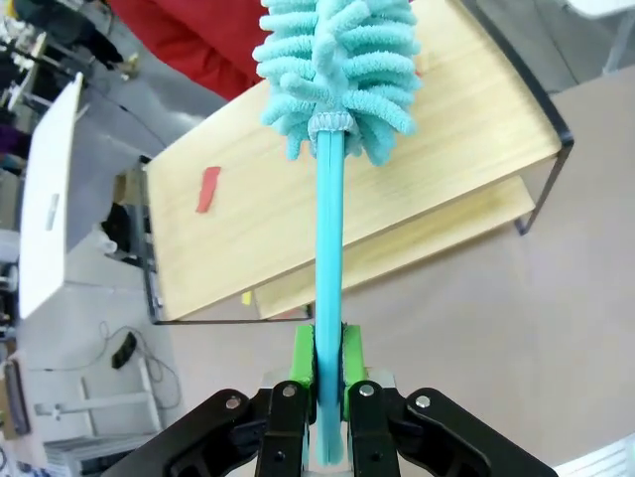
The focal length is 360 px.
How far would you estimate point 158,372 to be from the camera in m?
1.98

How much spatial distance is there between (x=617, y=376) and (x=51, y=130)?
236.3 cm

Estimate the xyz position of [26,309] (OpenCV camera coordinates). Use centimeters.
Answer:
(-140.1, 30.5, 127.1)

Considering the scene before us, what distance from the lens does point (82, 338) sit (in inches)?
95.77

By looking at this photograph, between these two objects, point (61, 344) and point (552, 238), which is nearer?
point (552, 238)

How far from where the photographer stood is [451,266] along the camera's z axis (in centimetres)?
56.4

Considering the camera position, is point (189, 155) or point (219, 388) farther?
point (219, 388)

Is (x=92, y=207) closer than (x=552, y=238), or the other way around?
(x=552, y=238)

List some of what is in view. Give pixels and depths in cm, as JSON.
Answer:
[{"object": "duster", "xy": [337, 60], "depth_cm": 10.9}]

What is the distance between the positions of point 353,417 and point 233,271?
9.65 inches

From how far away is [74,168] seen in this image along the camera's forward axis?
9.349 ft

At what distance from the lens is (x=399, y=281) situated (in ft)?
1.96

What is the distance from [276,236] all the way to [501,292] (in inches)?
15.65

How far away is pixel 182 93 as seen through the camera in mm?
2318

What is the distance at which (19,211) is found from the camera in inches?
129.03

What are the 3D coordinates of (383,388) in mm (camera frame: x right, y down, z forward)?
(20, 46, 109)

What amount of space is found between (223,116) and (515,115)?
0.28m

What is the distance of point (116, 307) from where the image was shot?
2.26 meters
